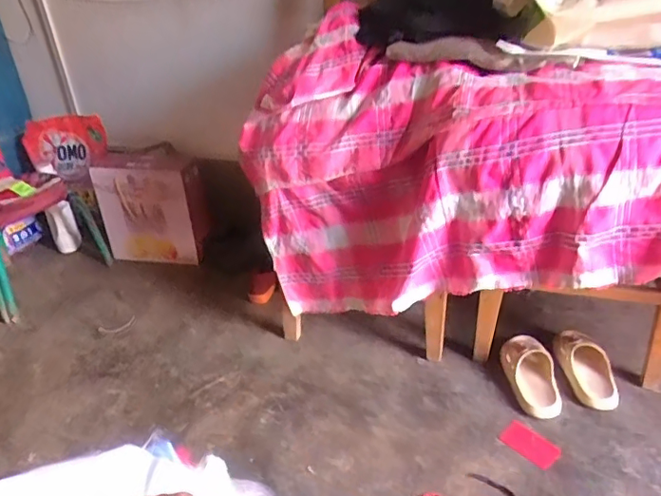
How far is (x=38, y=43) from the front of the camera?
5.438ft

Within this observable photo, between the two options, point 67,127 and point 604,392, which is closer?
point 604,392

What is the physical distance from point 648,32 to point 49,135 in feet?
5.358

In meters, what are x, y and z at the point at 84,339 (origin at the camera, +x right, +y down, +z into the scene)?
(-0.612, 0.229, 1.348)

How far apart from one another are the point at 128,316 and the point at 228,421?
0.492 metres

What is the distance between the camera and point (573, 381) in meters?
1.169

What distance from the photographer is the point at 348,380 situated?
120.6cm

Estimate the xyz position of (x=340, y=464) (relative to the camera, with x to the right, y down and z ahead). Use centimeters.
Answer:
(1.8, 39.7, 99.3)

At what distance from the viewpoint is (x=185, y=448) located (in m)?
1.032

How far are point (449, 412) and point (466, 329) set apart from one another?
0.198 metres

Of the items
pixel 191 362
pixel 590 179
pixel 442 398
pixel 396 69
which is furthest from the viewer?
pixel 191 362

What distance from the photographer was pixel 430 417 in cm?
109.0

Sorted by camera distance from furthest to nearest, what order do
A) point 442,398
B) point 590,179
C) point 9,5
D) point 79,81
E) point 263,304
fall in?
1. point 79,81
2. point 9,5
3. point 263,304
4. point 442,398
5. point 590,179

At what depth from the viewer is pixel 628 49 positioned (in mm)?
962

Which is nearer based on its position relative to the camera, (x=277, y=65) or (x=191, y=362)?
(x=277, y=65)

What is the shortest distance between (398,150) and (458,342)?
1.782ft

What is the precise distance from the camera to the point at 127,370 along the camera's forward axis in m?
1.254

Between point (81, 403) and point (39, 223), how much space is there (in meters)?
0.804

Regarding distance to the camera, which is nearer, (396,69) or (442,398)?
(396,69)

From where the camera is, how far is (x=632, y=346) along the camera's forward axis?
1204mm

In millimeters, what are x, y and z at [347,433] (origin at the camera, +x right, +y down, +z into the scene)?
(33, 364, 1060)

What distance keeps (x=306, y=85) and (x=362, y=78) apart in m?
0.107

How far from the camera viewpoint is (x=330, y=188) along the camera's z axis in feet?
3.477
